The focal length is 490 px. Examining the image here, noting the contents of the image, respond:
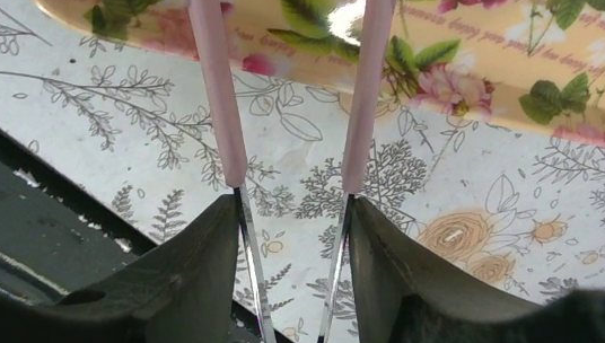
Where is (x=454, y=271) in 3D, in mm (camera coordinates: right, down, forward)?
(26, 17, 86)

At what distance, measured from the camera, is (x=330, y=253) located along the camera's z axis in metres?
0.24

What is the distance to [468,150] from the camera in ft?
0.70

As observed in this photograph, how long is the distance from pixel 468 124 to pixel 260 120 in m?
0.09

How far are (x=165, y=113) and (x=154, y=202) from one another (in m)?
0.04

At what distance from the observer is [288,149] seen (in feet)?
0.64

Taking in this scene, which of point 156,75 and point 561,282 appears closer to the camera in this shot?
point 156,75

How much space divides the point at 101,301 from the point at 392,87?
0.13 metres

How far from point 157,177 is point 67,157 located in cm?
3.4

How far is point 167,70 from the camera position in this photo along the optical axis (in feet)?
0.54

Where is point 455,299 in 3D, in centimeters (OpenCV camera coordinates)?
(2.1, 1.8, 6.9)

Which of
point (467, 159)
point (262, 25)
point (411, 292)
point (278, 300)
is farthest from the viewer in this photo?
point (278, 300)

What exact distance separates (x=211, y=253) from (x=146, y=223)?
4.86 inches

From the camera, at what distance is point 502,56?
0.18 meters

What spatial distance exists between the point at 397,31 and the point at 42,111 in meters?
0.13

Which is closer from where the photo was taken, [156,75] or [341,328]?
[156,75]

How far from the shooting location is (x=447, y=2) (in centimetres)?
16.2

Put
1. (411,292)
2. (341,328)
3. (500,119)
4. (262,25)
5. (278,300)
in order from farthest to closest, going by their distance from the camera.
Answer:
1. (341,328)
2. (278,300)
3. (500,119)
4. (262,25)
5. (411,292)

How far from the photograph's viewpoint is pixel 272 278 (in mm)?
246

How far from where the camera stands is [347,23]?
0.529ft

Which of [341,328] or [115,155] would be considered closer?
[115,155]

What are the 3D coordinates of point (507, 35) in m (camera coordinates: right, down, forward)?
(0.074, -0.049, 0.174)

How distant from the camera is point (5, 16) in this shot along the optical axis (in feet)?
0.47
